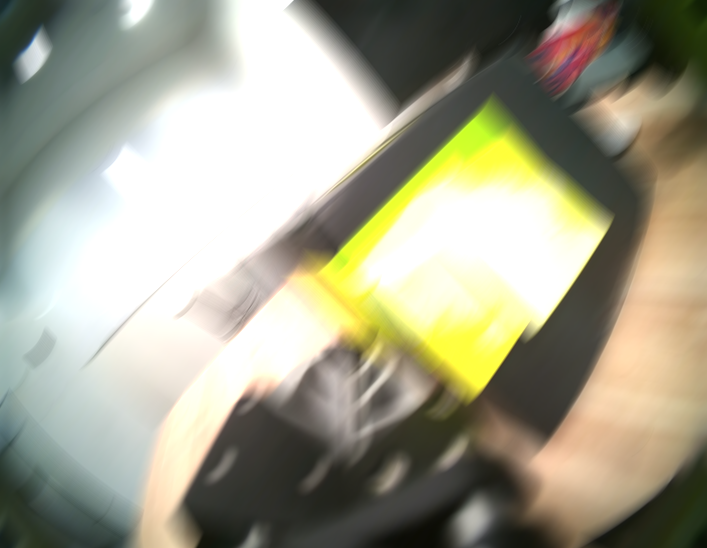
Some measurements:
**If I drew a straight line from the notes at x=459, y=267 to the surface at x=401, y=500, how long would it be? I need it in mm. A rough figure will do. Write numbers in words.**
ninety-five millimetres

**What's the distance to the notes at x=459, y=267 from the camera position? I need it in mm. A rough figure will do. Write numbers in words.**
one hundred eighteen millimetres

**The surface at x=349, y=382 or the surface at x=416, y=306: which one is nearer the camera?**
the surface at x=349, y=382

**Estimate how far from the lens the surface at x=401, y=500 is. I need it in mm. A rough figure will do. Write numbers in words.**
forty-three millimetres

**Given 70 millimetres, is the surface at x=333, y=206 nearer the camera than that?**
no

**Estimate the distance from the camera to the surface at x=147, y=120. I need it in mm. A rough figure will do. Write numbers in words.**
two thousand one hundred eighteen millimetres

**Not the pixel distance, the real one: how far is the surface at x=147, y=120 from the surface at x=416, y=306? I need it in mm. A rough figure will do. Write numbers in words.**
three thousand one hundred thirteen millimetres

